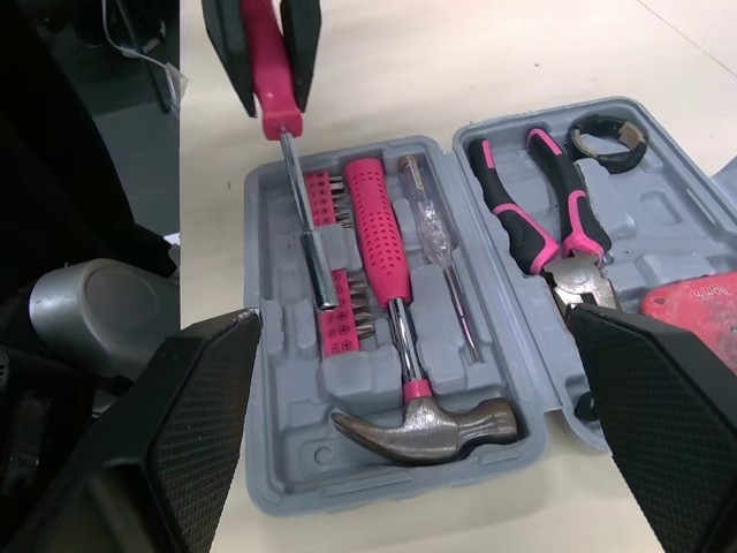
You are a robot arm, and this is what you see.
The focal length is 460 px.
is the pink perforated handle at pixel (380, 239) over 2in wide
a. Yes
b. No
b. No
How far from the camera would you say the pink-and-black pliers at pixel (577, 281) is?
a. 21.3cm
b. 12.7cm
a. 21.3cm
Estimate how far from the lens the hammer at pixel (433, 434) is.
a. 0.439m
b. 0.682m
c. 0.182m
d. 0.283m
c. 0.182m
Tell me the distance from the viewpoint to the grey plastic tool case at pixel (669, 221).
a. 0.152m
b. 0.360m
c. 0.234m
c. 0.234m
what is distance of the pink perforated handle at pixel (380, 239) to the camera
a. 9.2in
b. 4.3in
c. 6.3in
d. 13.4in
a. 9.2in
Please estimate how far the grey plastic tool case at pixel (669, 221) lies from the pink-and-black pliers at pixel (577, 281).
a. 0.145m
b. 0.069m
b. 0.069m
